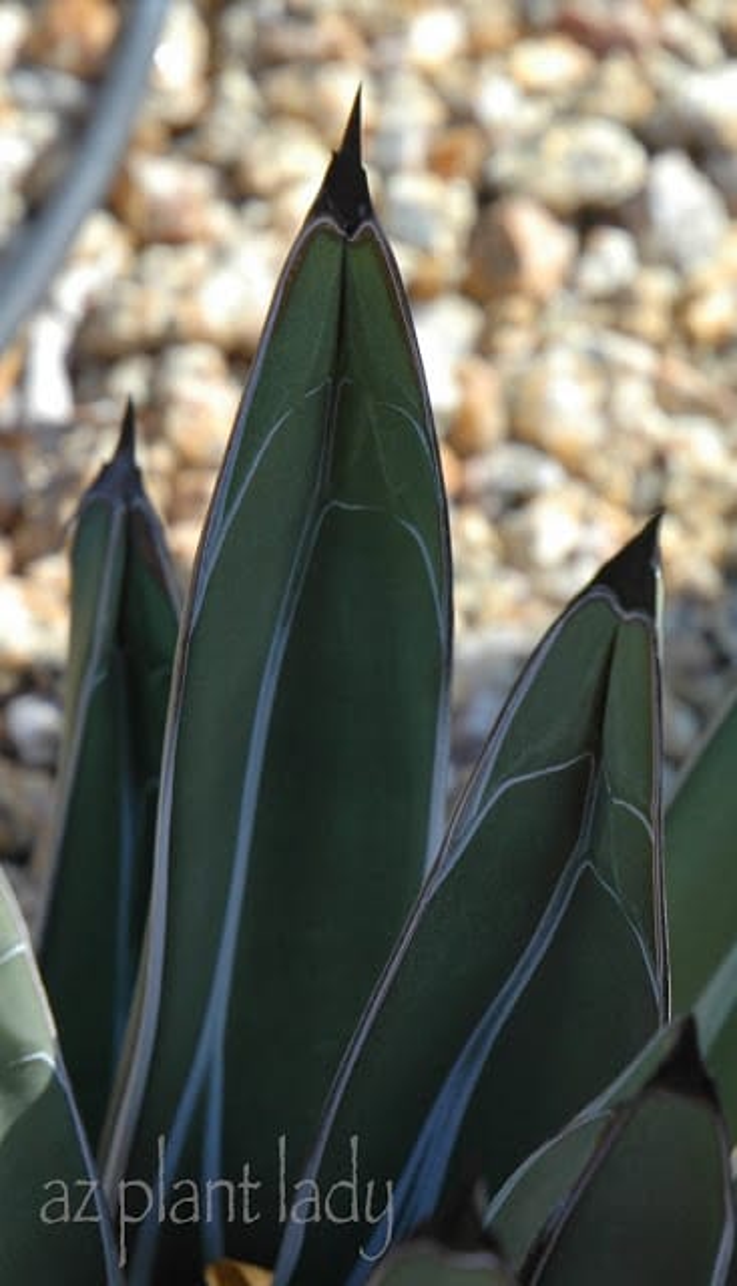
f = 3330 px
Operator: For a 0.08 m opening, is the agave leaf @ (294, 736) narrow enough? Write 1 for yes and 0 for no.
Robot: 1
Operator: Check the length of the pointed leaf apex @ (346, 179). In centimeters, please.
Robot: about 1.7 cm
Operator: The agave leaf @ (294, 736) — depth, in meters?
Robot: about 0.454 m
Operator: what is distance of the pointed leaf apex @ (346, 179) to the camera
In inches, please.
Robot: about 16.3 in
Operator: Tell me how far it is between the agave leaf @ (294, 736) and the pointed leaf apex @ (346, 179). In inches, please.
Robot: about 3.2 in
